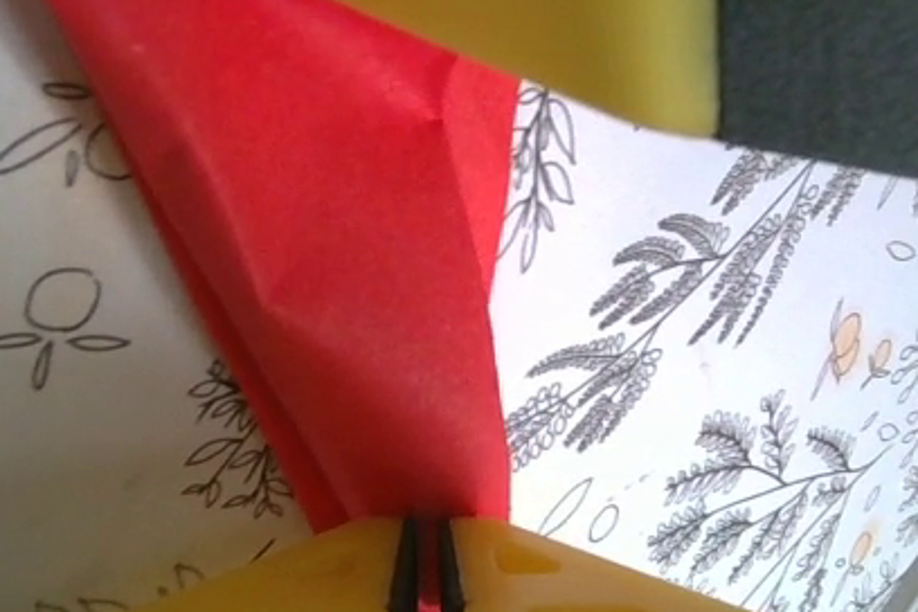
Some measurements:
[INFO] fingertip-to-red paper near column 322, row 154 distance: 4.6cm
